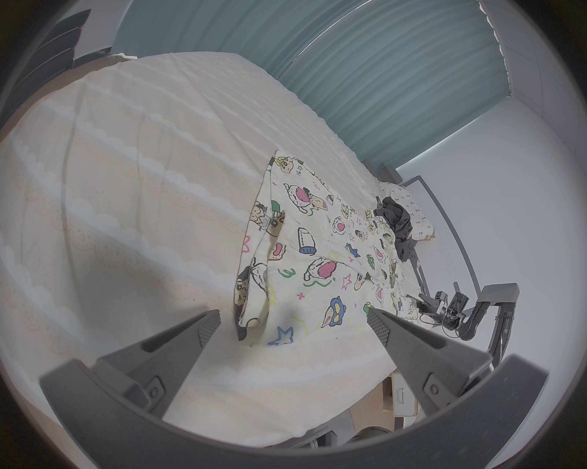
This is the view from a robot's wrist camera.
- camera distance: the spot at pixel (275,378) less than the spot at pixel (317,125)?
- yes
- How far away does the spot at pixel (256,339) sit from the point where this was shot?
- 4.5 inches
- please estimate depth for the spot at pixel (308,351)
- 5.8 inches
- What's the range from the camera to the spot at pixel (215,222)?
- 5.9 inches
